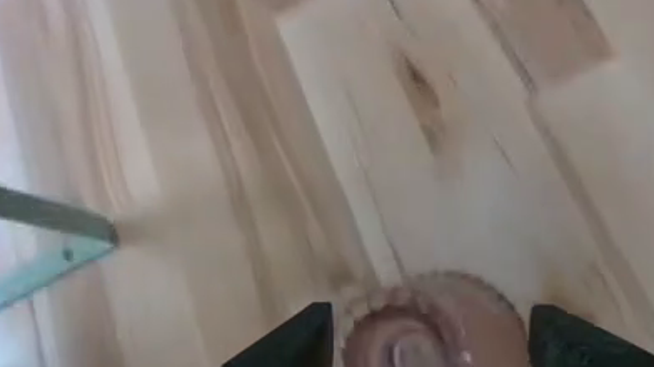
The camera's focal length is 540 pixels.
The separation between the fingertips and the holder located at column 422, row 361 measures three centimetres.
